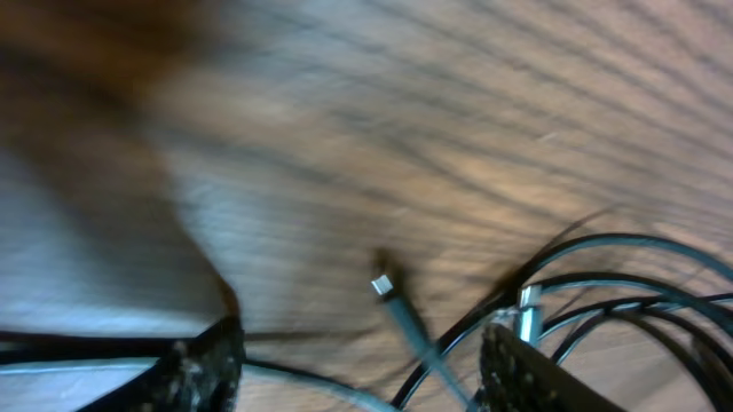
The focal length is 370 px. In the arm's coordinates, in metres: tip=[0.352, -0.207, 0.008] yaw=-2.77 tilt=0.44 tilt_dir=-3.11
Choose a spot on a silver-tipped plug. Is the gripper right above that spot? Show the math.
Silver-tipped plug: pixel (384, 285)
Where the gripper would land: (340, 292)
Error right in the picture ≈ 0.014 m
Error up in the picture ≈ -0.002 m
Picture right, in the arm's axes = (cos(yaw), sin(yaw)) = (cos(-2.77), sin(-2.77)) = (-0.932, -0.363)
Picture up, in the arm's axes = (-sin(yaw), cos(yaw)) = (0.363, -0.932)
Move = error right · picture right + error up · picture up = 0.014 · (-0.932, -0.363) + (-0.002) · (0.363, -0.932) = (-0.014, -0.003) m
New position = tip + move = (0.352, -0.207) + (-0.014, -0.003) = (0.338, -0.210) m
Distance to move = √((-0.014)² + (-0.003)²) = 0.014 m
Lined up (within 0.02 m)? 0.014 < 0.02, so yes
